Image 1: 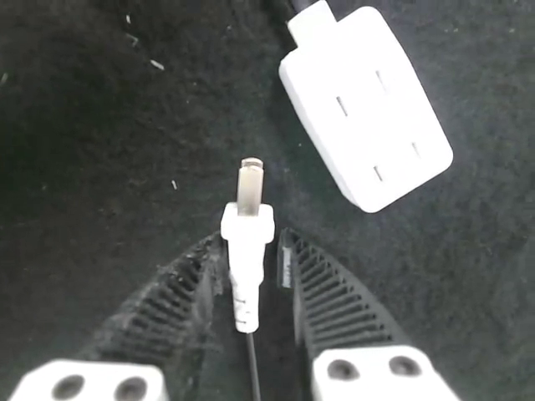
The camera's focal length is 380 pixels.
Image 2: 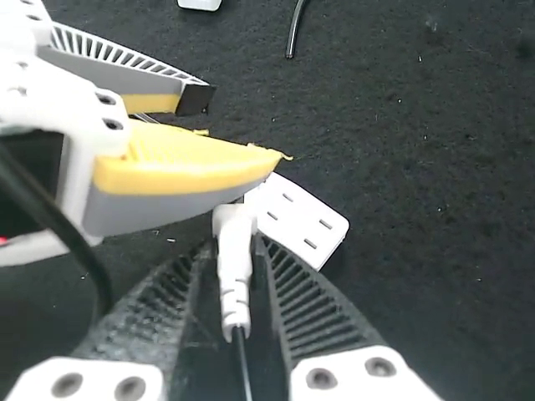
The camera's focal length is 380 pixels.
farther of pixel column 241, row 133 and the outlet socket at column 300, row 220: Pixel column 241, row 133
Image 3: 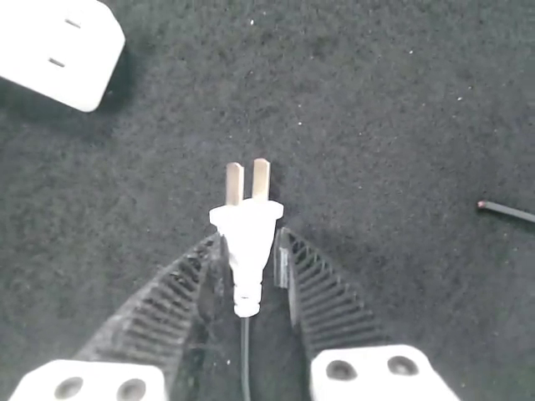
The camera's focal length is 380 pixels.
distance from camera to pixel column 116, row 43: 0.113 meters
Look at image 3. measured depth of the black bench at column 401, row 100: 0.134 meters
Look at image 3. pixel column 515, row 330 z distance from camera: 0.142 meters
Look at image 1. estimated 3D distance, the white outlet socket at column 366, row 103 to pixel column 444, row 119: 0.037 meters
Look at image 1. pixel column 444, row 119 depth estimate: 0.119 meters
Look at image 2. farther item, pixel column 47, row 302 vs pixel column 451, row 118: Pixel column 451, row 118
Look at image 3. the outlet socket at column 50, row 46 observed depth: 0.103 meters
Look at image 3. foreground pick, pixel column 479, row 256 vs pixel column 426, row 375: Pixel column 426, row 375
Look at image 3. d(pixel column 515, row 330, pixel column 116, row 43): 0.171 meters
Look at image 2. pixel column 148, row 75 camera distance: 0.129 meters
